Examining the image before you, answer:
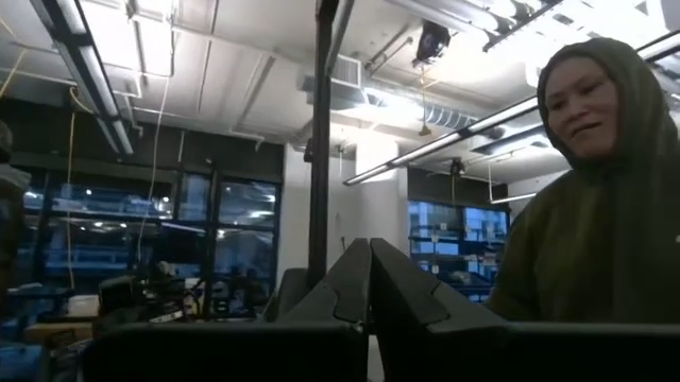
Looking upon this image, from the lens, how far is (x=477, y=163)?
5.158 metres

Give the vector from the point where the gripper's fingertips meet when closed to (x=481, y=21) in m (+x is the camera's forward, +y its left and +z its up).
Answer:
(1.934, -0.826, 1.055)

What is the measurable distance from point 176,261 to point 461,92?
318.9 cm

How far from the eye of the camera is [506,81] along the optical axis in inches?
129.34

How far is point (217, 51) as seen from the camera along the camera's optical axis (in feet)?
10.617

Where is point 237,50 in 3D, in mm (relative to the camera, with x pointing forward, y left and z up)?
(3212, 982, 1354)

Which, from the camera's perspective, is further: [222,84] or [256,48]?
[222,84]

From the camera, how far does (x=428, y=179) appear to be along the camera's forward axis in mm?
5242

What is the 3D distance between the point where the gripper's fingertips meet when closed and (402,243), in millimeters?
4746

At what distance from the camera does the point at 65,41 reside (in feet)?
6.355

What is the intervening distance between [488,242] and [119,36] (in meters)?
5.118

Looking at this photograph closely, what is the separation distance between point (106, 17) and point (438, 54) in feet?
8.807

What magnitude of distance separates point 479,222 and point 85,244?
16.844ft

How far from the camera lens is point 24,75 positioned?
11.582ft

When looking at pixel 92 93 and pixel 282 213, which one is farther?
pixel 282 213

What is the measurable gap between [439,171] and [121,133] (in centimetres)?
419.2

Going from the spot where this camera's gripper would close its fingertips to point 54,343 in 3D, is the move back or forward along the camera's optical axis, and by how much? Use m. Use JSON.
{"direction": "forward", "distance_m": 1.415}

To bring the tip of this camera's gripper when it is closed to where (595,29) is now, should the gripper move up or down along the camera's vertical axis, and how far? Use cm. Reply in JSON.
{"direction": "up", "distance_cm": 102.6}

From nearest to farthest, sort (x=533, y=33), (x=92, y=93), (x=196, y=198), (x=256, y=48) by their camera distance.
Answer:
1. (x=533, y=33)
2. (x=92, y=93)
3. (x=256, y=48)
4. (x=196, y=198)

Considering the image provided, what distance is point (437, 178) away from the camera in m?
5.294

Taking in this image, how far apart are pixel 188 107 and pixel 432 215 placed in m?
3.600

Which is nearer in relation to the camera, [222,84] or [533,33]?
[533,33]

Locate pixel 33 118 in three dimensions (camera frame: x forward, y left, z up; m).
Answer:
(3.923, 3.555, 0.880)

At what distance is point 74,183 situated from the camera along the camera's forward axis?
3914 mm

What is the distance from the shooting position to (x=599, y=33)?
2.091 meters

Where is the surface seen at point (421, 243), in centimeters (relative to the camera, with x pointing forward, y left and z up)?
(483.3, -110.9, -68.7)

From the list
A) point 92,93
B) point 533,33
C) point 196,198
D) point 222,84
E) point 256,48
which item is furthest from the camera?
point 196,198
